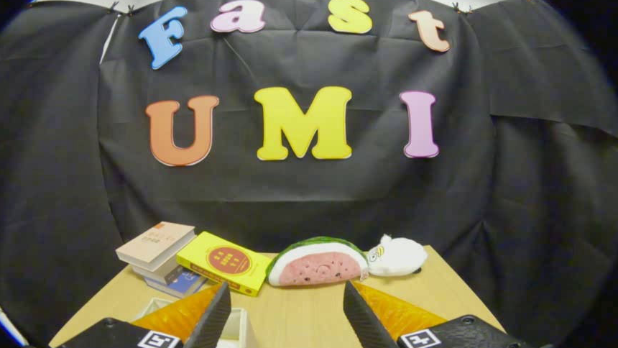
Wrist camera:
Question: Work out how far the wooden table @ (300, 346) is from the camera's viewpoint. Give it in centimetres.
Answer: around 36.3 cm

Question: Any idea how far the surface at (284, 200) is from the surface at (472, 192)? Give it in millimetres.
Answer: around 867 mm

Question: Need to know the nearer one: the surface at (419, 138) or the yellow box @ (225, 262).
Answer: the yellow box @ (225, 262)

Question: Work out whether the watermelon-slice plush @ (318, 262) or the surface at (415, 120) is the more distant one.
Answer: the surface at (415, 120)

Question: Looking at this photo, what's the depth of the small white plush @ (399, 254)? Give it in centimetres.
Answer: around 60.7 cm

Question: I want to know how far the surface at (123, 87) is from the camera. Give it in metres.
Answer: around 0.715 m

